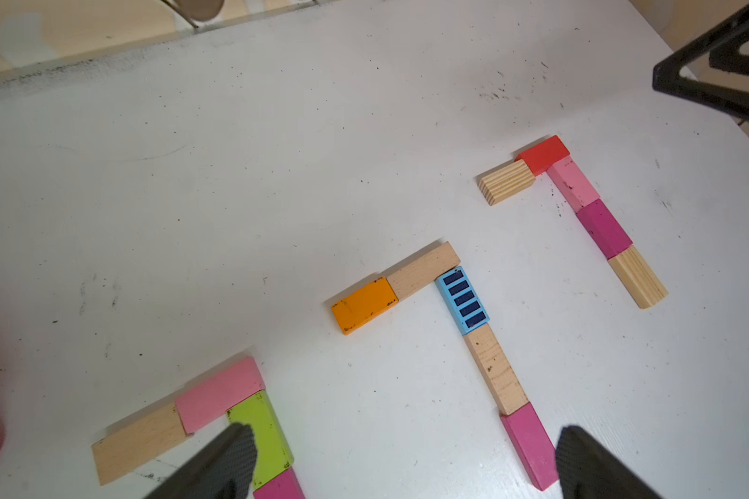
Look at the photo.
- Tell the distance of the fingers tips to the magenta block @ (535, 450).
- 22.8 cm
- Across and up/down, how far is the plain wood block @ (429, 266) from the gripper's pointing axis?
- right: 2.1 cm; down: 5.5 cm
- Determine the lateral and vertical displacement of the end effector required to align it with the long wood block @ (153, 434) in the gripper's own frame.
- left: 19.4 cm; down: 13.0 cm
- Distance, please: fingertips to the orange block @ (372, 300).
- 20.0 cm
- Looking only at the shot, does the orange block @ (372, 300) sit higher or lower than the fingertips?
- higher
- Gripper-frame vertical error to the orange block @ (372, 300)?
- down: 7.3 cm
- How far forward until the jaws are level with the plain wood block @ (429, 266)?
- 21.2 cm
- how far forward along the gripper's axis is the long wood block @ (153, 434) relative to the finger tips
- 9.6 cm
